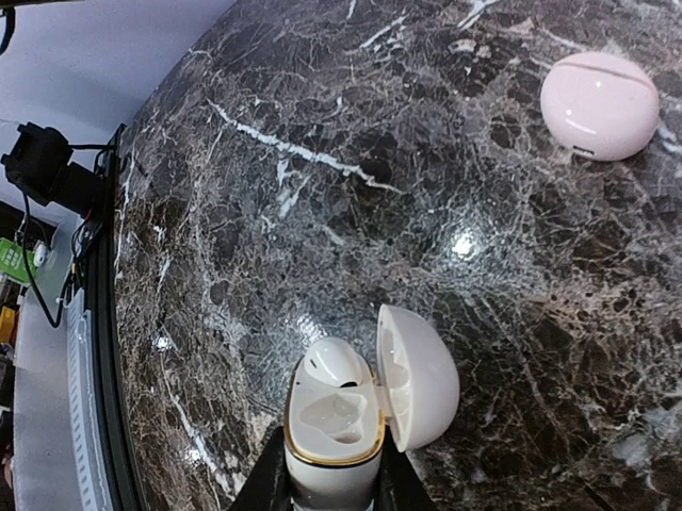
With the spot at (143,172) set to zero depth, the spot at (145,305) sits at -12 centimetres.
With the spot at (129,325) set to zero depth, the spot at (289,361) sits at -10 centimetres.
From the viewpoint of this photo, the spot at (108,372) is 26 centimetres away.
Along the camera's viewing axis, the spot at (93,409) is 26 centimetres out.
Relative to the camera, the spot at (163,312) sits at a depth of 24 centimetres.
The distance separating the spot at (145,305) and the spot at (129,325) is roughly 3 centimetres.
